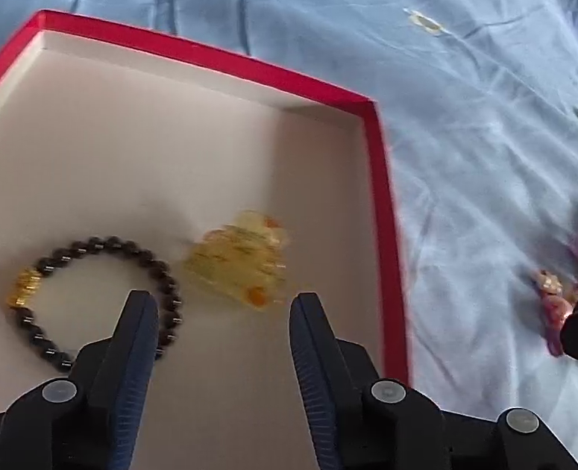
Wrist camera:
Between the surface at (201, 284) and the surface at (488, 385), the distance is 148 mm.
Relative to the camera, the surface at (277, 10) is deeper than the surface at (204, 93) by 75 mm.
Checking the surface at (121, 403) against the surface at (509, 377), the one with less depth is the surface at (121, 403).
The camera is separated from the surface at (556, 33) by 492 mm.
